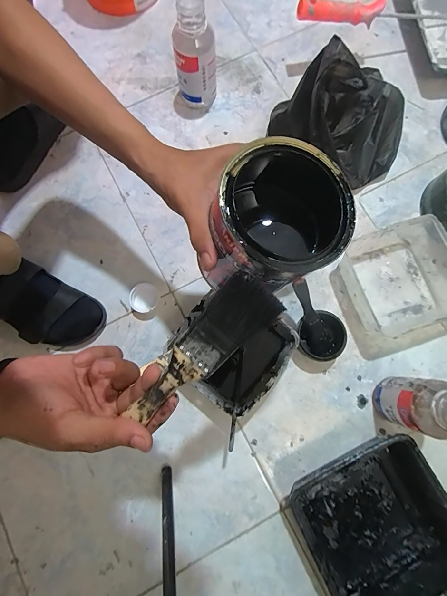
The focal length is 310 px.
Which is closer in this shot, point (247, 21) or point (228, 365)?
point (228, 365)

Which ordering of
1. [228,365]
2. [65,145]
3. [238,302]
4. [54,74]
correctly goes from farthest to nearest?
[65,145] → [228,365] → [54,74] → [238,302]

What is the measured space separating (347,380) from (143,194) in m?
0.50

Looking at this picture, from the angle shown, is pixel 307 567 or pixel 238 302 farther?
pixel 307 567

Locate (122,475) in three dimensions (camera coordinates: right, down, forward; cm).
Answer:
(-15.7, 27.6, 47.7)

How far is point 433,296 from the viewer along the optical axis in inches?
21.13

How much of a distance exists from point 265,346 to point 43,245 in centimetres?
44.2

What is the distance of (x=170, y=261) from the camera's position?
1.827 feet

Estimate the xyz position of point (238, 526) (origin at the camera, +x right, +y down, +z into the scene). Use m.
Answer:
(0.024, 0.352, 0.472)

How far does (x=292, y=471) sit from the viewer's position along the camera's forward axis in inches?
19.23

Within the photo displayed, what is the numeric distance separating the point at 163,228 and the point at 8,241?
0.25 m

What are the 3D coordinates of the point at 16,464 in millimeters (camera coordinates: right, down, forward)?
(-326, 262, 482)

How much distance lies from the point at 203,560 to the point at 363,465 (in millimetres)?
283

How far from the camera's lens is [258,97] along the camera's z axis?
24.67 inches

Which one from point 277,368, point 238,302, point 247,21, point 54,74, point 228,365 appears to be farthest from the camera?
point 247,21

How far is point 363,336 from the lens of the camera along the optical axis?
1.743 feet

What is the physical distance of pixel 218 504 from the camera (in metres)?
0.48

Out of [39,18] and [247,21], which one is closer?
[39,18]

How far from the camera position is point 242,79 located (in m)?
0.64

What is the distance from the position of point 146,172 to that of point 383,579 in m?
0.63

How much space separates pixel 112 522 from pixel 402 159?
81.4cm

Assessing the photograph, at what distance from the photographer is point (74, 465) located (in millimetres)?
474

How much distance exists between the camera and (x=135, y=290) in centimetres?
52.6
